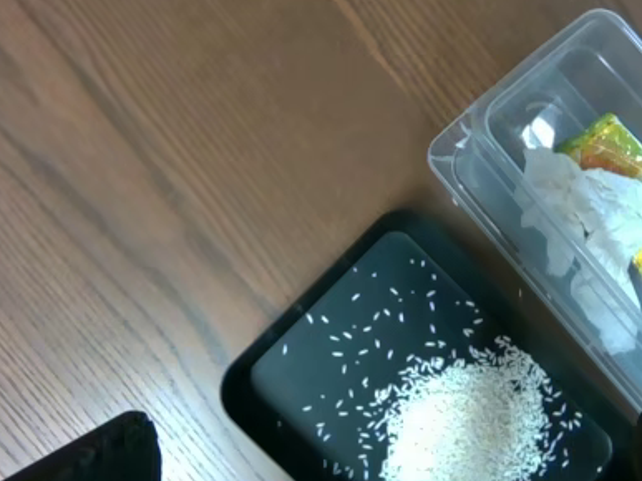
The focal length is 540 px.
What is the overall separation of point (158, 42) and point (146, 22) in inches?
0.70

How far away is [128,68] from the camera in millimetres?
422

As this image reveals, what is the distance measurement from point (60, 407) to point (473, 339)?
0.29 meters

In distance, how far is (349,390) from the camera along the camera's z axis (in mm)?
390

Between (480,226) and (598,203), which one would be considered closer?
(598,203)

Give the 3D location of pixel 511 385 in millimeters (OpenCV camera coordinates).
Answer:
(145, 111, 393)

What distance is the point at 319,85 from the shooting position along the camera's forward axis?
424 mm

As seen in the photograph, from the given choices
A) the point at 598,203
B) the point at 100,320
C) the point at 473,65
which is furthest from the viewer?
the point at 473,65

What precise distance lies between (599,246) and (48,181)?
0.40 m

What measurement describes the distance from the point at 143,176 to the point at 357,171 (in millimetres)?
156

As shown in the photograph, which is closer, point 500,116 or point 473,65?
point 500,116

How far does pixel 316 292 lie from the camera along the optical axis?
400 millimetres

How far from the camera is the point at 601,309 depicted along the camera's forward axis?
0.38 metres

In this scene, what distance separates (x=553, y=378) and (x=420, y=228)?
0.511 feet

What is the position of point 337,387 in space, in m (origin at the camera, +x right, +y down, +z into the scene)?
(0.013, 0.106, 0.390)

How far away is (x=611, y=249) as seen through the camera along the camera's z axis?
0.36 m

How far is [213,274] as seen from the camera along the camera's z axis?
402 mm

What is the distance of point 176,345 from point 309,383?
0.318 feet

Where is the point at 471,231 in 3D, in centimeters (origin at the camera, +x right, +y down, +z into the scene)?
(11.8, -0.7, 41.1)

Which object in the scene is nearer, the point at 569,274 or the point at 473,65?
the point at 569,274

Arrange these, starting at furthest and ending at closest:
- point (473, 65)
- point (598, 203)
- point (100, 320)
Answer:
1. point (473, 65)
2. point (100, 320)
3. point (598, 203)

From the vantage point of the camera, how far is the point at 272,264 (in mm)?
404

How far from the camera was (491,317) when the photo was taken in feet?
1.31
